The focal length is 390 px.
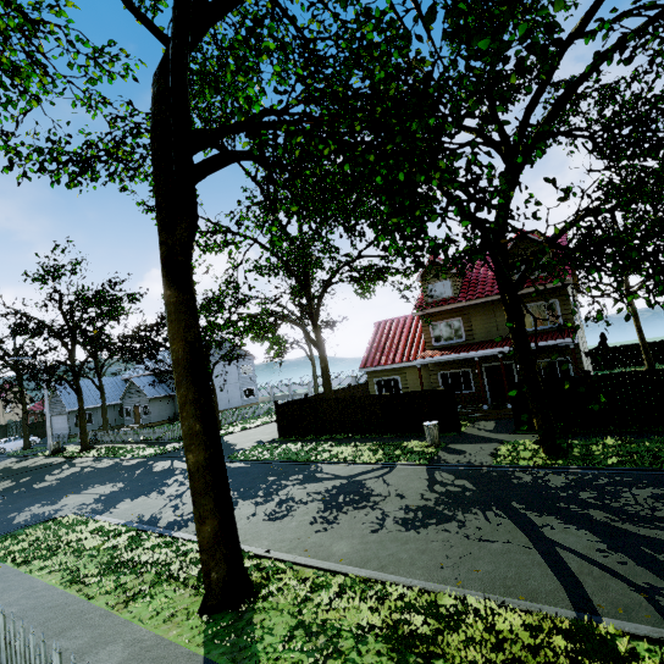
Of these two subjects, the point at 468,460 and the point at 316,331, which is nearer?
the point at 468,460

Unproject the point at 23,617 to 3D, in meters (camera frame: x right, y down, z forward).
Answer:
(-6.04, 5.60, 7.82)

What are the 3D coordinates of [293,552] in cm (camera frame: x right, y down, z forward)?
(-87, 506, 907)

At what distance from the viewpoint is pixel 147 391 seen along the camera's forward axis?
45.2 m

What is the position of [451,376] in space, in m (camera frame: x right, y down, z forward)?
(7.12, 2.66, 23.27)

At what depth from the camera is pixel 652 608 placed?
5572mm

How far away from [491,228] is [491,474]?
24.5 ft

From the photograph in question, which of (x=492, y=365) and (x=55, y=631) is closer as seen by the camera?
(x=55, y=631)

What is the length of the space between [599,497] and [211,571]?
888 cm

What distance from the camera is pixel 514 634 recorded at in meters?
5.43

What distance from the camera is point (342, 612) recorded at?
21.1 ft

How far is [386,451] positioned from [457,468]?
3.86 m

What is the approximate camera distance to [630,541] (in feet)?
24.0

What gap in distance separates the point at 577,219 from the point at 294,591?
41.6 ft

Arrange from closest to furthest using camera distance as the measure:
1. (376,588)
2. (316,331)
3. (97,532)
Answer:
(376,588)
(97,532)
(316,331)

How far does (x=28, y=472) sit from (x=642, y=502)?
32.9 meters

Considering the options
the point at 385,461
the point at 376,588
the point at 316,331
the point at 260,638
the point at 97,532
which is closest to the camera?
the point at 260,638

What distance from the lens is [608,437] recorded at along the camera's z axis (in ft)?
43.0

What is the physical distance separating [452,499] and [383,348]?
1734cm

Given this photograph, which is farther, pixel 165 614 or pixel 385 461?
pixel 385 461

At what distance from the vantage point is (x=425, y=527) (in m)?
9.19

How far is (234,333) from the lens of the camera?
22705mm

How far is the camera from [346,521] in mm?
10262
